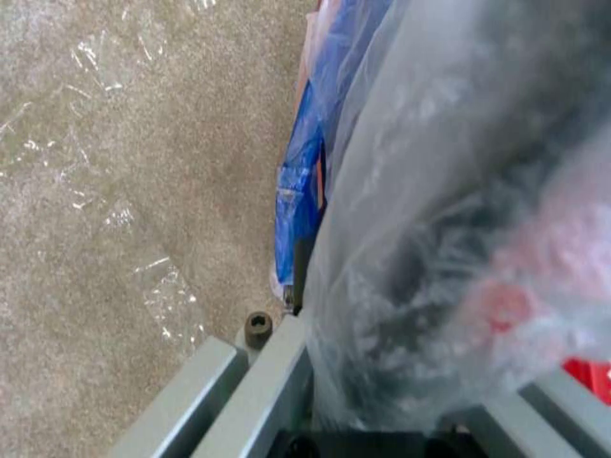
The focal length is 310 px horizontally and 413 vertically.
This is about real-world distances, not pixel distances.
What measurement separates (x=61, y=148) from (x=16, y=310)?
0.12 meters

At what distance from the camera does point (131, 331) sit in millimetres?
297

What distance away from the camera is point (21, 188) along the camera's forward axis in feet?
0.92

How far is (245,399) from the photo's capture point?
6.8cm

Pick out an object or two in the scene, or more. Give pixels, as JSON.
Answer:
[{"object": "clear bag", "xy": [414, 190]}]

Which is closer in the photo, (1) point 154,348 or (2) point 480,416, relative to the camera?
(2) point 480,416

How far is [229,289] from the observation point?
310mm

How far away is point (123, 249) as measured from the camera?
0.29 m

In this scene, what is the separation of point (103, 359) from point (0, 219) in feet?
0.43

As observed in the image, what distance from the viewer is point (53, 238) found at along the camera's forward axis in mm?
285

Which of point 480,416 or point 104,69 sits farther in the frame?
point 104,69

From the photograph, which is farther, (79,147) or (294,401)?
(79,147)

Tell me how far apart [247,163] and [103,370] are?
0.668 feet

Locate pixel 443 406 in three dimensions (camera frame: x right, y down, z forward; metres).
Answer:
(0.029, 0.028, 0.064)

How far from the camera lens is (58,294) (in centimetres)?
28.7

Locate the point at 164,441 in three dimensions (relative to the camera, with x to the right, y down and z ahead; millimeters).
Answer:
(-28, 32, 61)

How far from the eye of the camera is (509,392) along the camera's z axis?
2.55 inches
